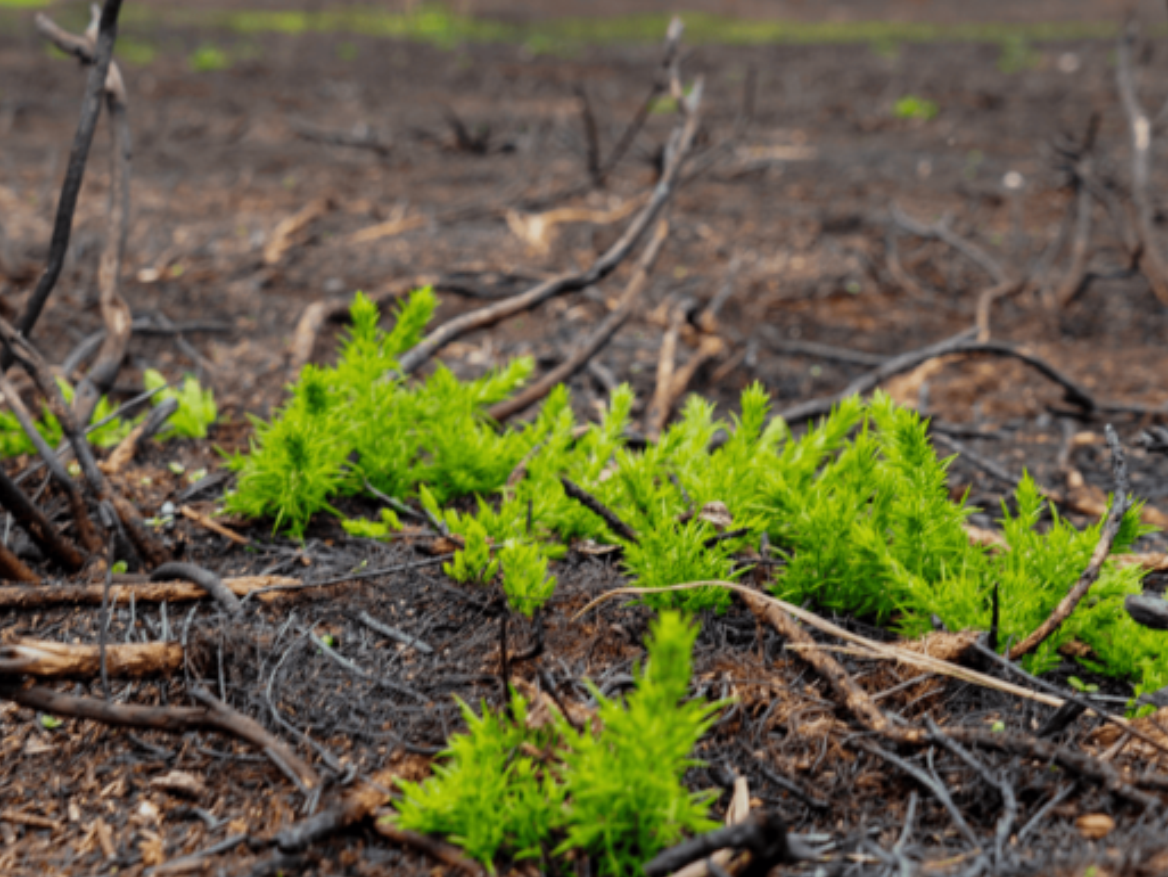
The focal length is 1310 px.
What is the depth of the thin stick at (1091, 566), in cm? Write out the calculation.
Endpoints: (1117, 435), (1019, 660)
True span ≈ 37.9 cm
Span in the image = √((1117 − 1019)² + (660 − 435)²) = 245 px
Distance = focal length × true span / span in the image = 1310 × 37.9 / 245 = 202.6 cm
